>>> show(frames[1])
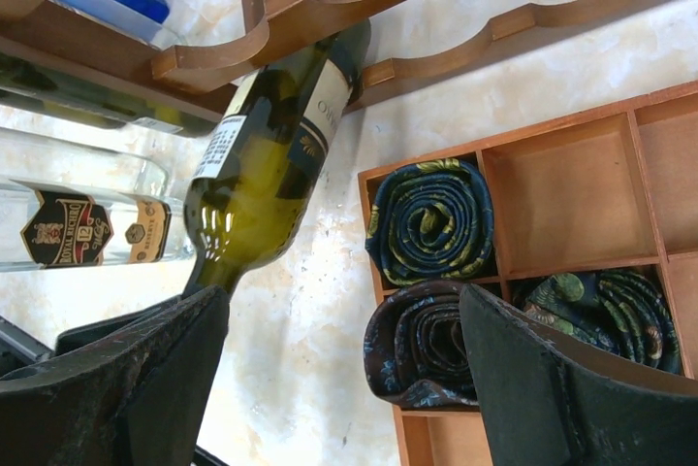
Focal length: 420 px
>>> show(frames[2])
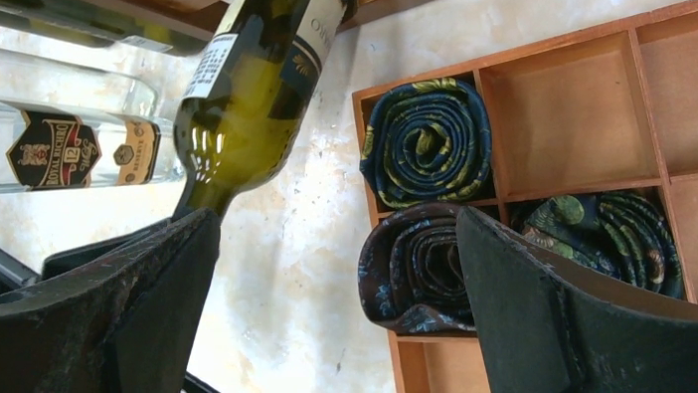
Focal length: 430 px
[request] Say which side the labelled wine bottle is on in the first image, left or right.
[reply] left
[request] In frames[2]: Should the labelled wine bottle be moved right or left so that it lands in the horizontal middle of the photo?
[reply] right
